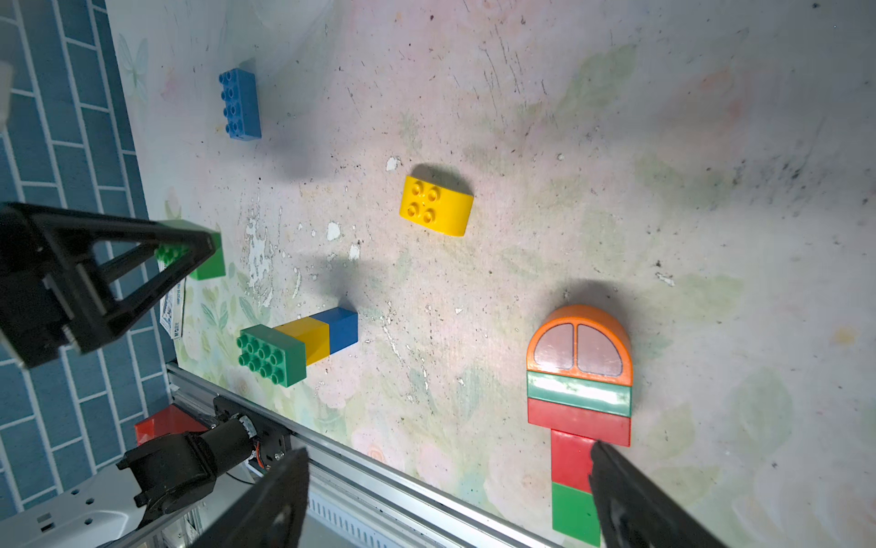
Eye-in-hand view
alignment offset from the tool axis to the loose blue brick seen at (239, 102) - left 229 mm; up 102 mm
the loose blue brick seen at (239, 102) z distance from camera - 344 mm
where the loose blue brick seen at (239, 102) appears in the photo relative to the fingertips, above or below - above
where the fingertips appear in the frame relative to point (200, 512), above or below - above
